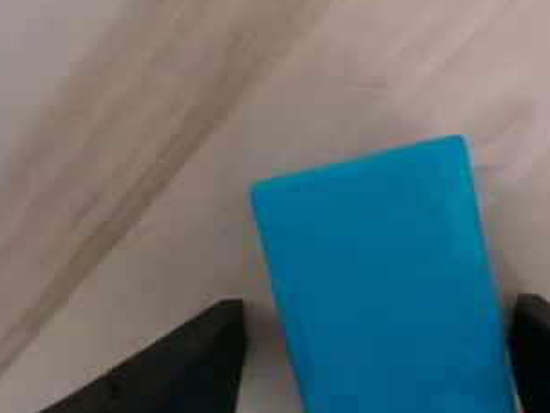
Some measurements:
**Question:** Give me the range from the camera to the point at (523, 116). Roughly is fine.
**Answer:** about 9cm

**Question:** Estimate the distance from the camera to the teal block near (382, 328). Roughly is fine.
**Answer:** about 8cm

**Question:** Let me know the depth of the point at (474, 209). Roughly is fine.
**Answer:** about 8cm

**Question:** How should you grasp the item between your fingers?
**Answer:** Line your fingers up with its two long sides, then close gently until it is held firmly.

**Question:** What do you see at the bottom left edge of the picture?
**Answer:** A black gripper finger

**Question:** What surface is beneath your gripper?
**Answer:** A light wooden surface

